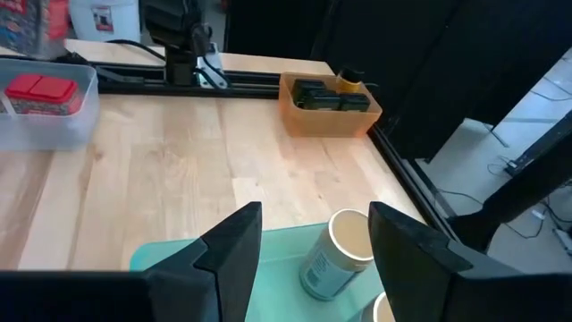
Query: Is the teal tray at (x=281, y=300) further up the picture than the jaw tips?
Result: no
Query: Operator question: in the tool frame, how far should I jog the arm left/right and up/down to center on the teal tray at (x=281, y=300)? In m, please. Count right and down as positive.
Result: (-0.019, 0.211)
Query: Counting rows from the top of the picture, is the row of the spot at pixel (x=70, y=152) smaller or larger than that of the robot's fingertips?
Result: smaller
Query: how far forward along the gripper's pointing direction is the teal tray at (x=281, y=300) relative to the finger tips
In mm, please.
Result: 161
